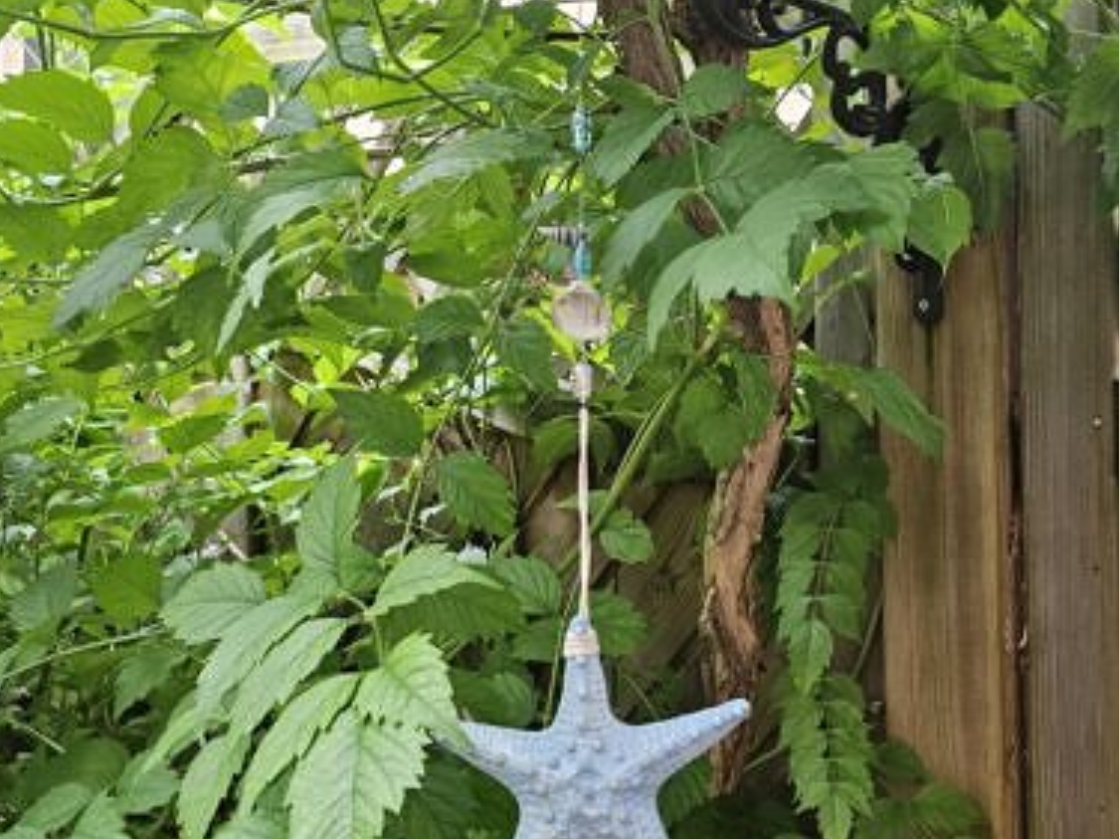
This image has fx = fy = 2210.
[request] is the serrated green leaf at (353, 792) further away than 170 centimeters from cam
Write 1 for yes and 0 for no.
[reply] 0
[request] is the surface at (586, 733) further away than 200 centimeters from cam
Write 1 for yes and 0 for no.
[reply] 0
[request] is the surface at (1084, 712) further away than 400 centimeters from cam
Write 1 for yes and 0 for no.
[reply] 0
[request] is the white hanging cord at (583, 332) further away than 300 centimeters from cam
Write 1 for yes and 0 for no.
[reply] 0
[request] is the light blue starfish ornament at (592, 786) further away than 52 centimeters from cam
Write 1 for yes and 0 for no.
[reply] 1
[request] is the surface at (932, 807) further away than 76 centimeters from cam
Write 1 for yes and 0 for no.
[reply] 1
